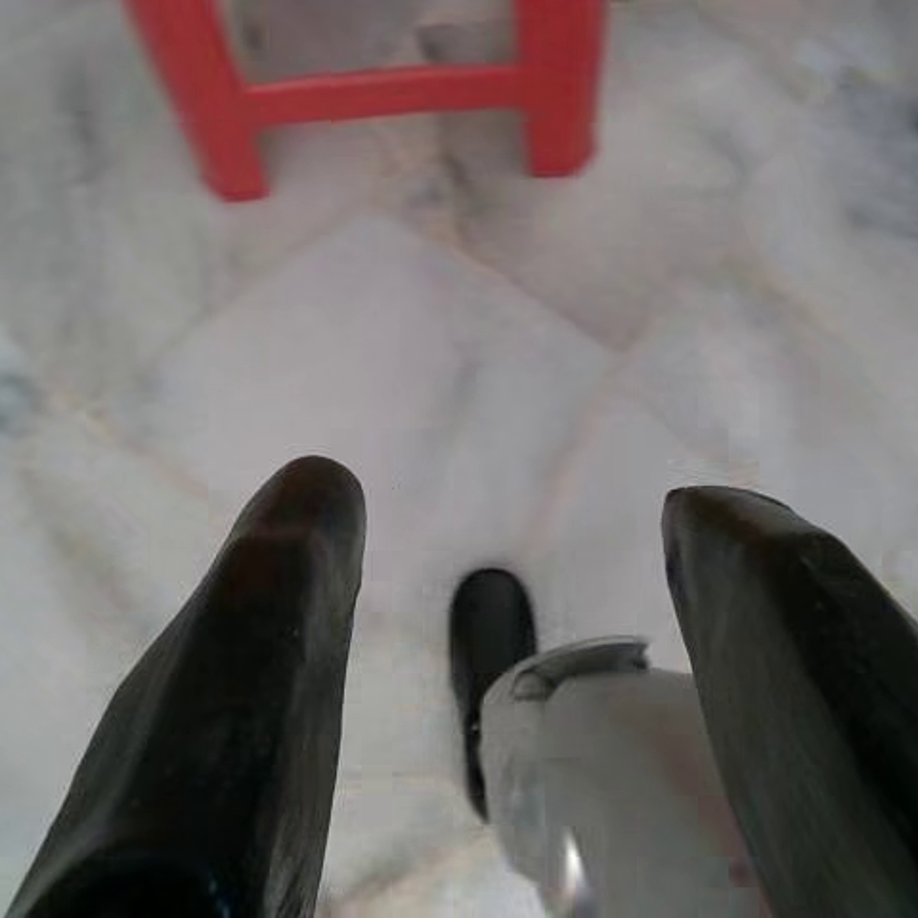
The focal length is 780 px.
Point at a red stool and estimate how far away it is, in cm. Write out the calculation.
Pixel: (549, 85)
Edges: (173, 100), (595, 100)
Size in pixels = 595 - 173 = 422 px
Real size ~ 30.8 cm
Distance from the camera = focal length * real size / size in pixels = 780 * 30.8 / 422 = 56.9 cm
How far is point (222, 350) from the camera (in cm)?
66.1
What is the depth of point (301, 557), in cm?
7.4
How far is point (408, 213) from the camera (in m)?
0.674
